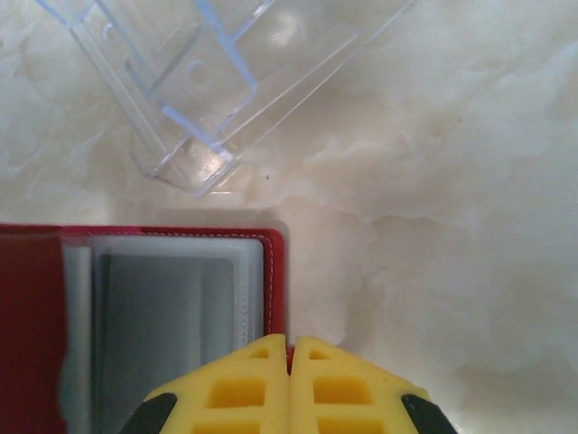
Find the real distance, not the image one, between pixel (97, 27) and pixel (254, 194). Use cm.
Roughly 11 cm

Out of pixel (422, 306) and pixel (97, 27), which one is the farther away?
Pixel (97, 27)

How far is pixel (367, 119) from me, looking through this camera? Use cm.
Roughly 11 cm

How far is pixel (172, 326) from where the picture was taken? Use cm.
Roughly 13 cm

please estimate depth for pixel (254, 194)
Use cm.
Roughly 13 cm

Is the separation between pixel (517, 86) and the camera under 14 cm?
Yes

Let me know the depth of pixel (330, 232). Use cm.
Roughly 12 cm

